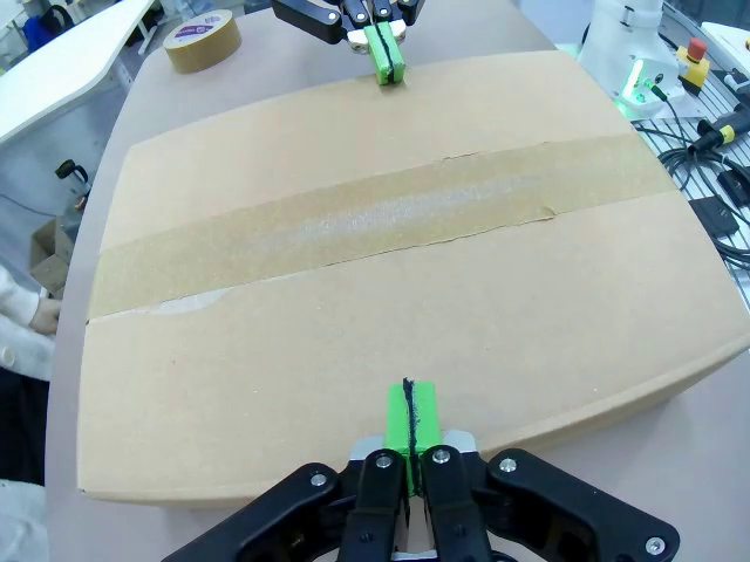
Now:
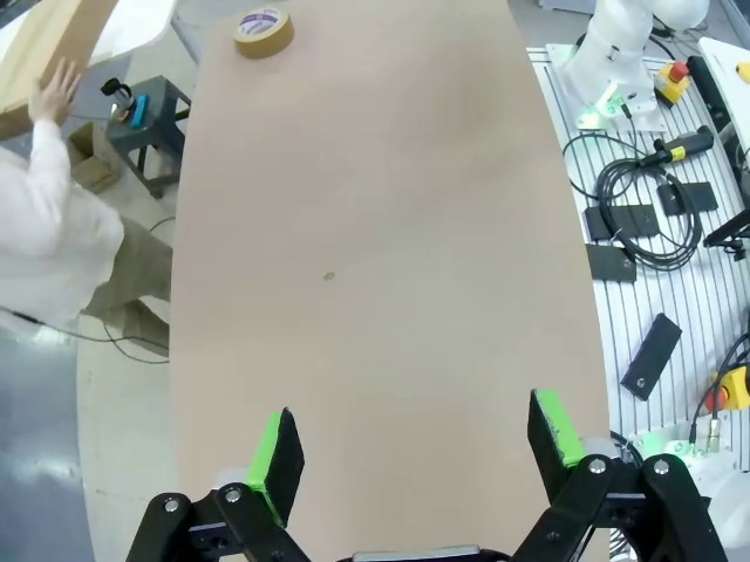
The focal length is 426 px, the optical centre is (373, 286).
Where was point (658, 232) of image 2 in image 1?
[736, 227]
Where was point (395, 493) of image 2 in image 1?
out of view
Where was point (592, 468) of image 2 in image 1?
on the gripper
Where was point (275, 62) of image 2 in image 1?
[218, 70]
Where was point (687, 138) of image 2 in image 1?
[728, 118]
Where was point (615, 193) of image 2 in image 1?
[679, 189]
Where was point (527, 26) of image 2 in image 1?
hidden
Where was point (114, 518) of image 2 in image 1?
out of view
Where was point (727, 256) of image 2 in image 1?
out of view
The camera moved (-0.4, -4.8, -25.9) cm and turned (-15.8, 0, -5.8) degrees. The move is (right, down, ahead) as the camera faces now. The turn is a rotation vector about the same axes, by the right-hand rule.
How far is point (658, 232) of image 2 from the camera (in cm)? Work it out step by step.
In image 1: (736, 227)
Lens distortion: too large to triangulate
Depth: about 66.7 cm
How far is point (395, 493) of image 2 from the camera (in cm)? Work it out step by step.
In image 1: out of view, so can't triangulate
Depth: about 48.8 cm
